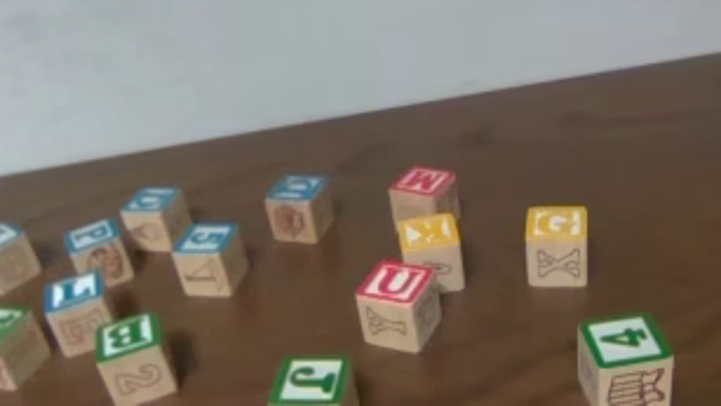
Operator: If the block at pixel column 625, row 357 tows the cube at pixel column 135, row 367 behind it, which way is the pair heading in the image, right or left?
A. right B. left
Robot: A
Operator: Would the claim 'the block at pixel column 625, row 357 sits to the left of the cube at pixel column 135, row 367 from the camera's view' be a mistake?
A. yes B. no
Robot: A
